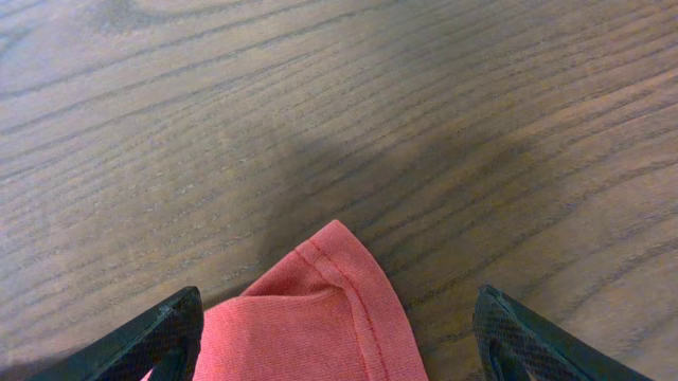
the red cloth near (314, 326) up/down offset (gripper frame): down by 2.2 centimetres
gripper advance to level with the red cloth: 1.7 centimetres
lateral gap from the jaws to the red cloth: left by 0.7 centimetres
